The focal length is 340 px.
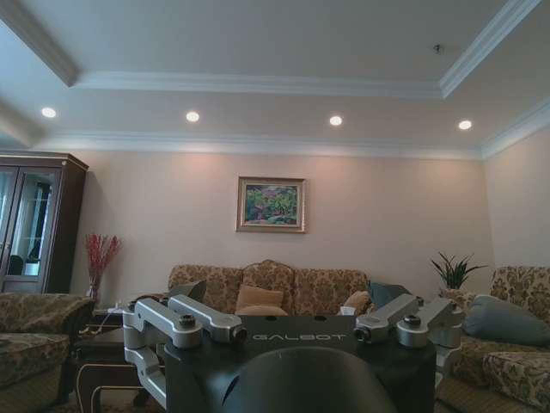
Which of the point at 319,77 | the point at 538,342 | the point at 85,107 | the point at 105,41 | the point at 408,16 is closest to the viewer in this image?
the point at 538,342

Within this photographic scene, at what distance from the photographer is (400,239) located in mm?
3879

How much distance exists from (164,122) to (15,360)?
2.78 m

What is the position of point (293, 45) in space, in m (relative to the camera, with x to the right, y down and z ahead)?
(0.185, -1.319, 2.701)

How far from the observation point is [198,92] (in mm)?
3181

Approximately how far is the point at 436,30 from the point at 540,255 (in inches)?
92.30

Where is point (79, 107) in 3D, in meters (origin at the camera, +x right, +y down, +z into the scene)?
(-2.004, -1.066, 3.503)

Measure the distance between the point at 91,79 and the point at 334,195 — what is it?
9.124 ft

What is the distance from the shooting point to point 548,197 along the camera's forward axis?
3.16 m

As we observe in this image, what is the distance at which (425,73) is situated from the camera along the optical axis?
3009mm

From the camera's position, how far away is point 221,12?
2391 mm

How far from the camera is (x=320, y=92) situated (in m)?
3.13

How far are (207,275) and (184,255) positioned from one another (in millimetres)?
615

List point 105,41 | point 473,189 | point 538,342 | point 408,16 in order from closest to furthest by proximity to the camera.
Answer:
point 538,342 < point 408,16 < point 105,41 < point 473,189

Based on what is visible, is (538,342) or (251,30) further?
(251,30)

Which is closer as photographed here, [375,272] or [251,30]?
[251,30]

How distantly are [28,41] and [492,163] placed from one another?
15.594 ft

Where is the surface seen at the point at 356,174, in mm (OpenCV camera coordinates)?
(1033, -415, 4056)

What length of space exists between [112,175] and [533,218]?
4.58 meters

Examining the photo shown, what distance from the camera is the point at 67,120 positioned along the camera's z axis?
3.80 metres

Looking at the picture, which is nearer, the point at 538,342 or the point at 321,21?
the point at 538,342

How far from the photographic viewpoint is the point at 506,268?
8.339ft

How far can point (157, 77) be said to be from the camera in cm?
311.3
